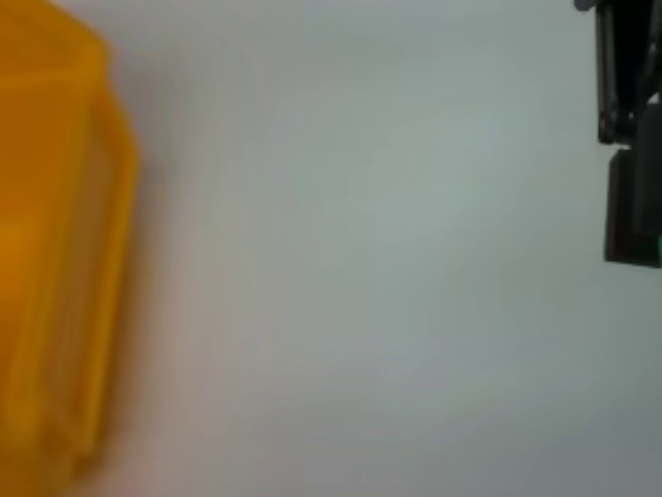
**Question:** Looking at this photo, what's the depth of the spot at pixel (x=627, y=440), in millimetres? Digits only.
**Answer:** 347

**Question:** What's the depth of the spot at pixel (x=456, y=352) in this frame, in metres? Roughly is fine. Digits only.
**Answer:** 0.38

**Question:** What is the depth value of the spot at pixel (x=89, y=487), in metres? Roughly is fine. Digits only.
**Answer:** 0.38

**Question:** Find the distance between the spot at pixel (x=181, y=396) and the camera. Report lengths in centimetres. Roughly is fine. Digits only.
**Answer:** 39

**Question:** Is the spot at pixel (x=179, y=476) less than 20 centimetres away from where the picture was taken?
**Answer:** no

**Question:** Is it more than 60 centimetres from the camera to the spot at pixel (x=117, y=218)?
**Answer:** no

